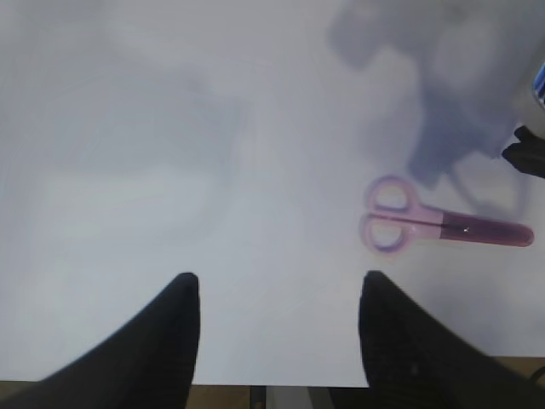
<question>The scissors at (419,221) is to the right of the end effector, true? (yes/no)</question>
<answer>Yes</answer>
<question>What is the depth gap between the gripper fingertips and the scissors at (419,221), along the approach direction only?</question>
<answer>About 17.4 cm, forward only.</answer>
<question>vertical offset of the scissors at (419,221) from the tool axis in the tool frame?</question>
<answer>The gripper should go 5.3 cm down.</answer>
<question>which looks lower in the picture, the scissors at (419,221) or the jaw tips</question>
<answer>The jaw tips are lower in the picture.</answer>
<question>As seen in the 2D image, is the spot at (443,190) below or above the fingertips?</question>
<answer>The spot at (443,190) appears above the fingertips in the 2D image.</answer>
